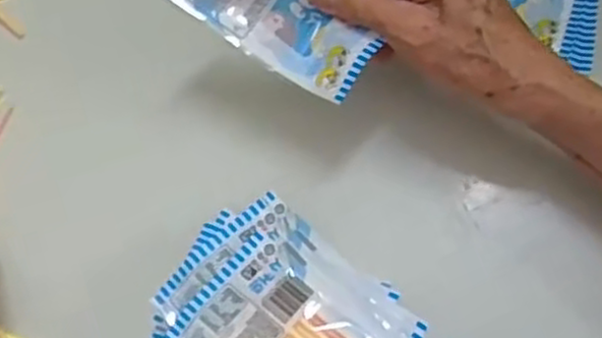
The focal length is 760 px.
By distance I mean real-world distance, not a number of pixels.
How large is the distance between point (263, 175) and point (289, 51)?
0.275 ft

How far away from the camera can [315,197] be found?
1.392 feet

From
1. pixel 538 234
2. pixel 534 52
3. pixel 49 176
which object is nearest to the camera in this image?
pixel 534 52

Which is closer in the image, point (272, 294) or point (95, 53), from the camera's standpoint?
point (272, 294)

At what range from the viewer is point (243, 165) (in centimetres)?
43.7

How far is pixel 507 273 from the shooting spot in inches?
15.08

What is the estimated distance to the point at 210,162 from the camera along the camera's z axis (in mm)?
442

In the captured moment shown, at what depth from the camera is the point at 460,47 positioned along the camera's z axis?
331 millimetres

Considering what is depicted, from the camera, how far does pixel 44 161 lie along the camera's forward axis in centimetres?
45.7

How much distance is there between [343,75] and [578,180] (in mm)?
132

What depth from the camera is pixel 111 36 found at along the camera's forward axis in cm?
47.0

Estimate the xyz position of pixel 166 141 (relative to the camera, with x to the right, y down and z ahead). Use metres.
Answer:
(-0.074, -0.015, 0.451)

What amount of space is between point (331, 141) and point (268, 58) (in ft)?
0.233

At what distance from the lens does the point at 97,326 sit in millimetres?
418

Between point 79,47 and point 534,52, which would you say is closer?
point 534,52

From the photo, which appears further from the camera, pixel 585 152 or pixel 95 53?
pixel 95 53

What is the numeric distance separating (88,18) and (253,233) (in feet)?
0.612

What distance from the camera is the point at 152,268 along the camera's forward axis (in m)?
0.427

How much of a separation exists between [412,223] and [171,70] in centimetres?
16.8

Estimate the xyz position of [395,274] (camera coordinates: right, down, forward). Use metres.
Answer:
(0.051, 0.057, 0.407)

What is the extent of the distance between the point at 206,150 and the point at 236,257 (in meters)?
0.096

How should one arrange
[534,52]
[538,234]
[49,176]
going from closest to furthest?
[534,52], [538,234], [49,176]

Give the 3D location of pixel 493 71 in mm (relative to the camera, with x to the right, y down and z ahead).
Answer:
(84, -43, 327)
